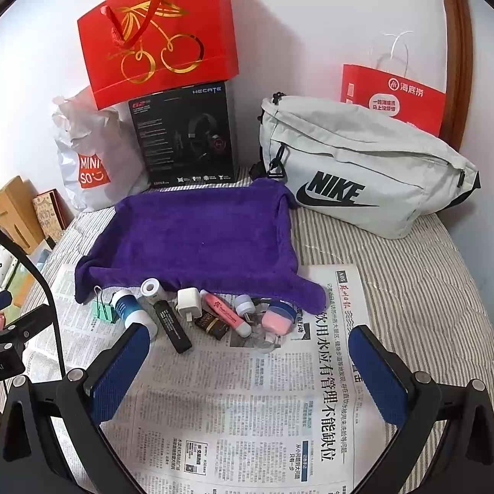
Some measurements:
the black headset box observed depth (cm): 40.8
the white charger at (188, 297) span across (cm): 3.0
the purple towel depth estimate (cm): 37.8
